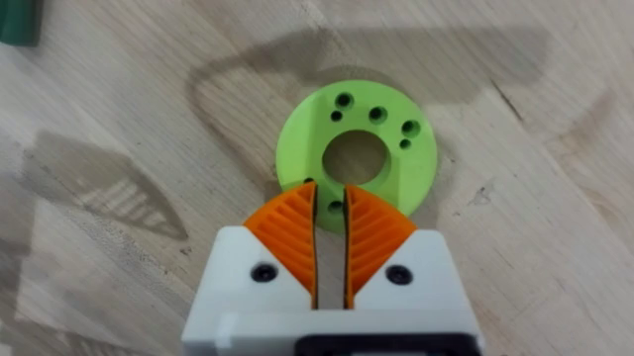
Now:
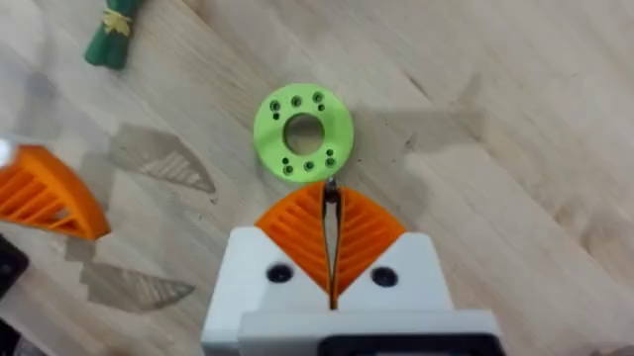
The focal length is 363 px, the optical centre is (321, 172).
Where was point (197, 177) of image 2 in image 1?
[160, 217]
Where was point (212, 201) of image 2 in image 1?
[183, 251]
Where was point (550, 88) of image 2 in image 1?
out of view
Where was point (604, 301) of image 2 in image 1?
out of view
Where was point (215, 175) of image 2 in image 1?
[187, 216]
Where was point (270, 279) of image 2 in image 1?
on the gripper
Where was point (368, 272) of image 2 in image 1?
on the gripper
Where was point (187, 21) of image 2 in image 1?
out of view
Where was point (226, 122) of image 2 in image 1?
[204, 140]
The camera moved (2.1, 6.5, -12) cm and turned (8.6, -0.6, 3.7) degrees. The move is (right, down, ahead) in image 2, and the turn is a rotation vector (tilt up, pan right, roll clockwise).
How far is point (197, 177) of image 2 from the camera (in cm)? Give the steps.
Match in image 1: (160, 217)
Lens distortion: small
Without the rotation = (160, 217) rotated by (-8.6, 0.6, -3.7) degrees = (164, 284)
Disparity in y = 284 - 177 = 107 px
Pixels from centre = 284 - 172 = 112 px
Depth = (focal length × move down - pixels from centre × move ahead) / disparity = (363 × 6.5 - 112 × (-12)) / 107 = (2359.5 - (-1344)) / 107 = 3703.5 / 107 = 34.6 cm
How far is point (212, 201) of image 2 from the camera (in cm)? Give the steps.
Match in image 1: (183, 251)
Lens distortion: small
Without the rotation = (183, 251) rotated by (-8.6, 0.6, -3.7) degrees = (188, 319)
Disparity in y = 319 - 201 = 118 px
Pixels from centre = 319 - 172 = 147 px
Depth = (focal length × move down - pixels from centre × move ahead) / disparity = (363 × 6.5 - 147 × (-12)) / 118 = (2359.5 - (-1764)) / 118 = 4123.5 / 118 = 34.9 cm
